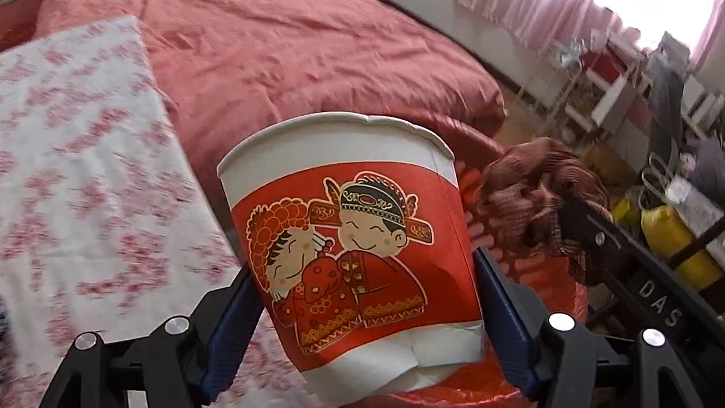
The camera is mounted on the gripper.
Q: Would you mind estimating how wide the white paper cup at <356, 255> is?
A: Around 6.6 cm, I'd say.
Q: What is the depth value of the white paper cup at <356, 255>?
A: The white paper cup at <356, 255> sits about 8.9 cm away.
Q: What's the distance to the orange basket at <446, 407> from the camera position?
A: I'd say 15.1 cm.
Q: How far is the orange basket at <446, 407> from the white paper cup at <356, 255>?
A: Close to 13.1 cm.
